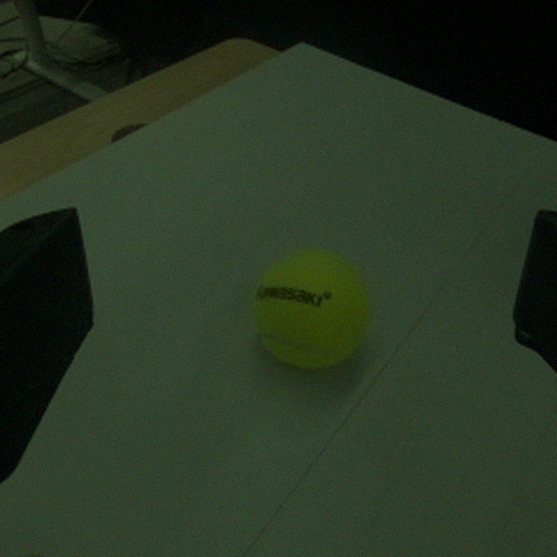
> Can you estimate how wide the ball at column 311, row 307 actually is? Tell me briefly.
It's about 63 millimetres across.
